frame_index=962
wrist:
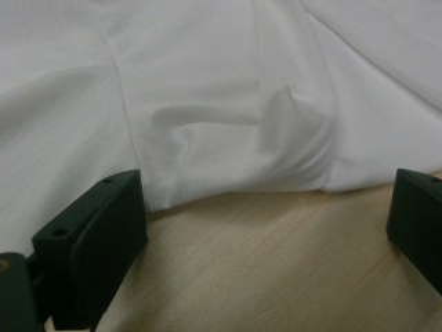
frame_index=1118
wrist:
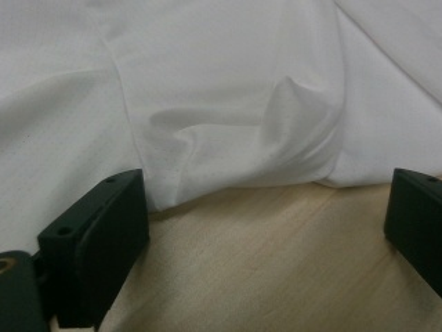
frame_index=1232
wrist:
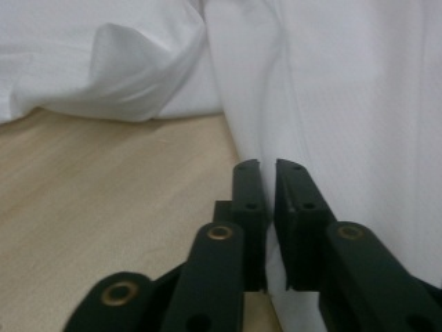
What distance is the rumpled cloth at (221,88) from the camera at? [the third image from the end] About 13.2 cm.
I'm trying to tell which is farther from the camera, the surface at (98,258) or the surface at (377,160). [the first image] The surface at (377,160).
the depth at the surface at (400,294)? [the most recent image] About 5.0 cm.
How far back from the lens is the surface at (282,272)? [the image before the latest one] About 9.7 cm.
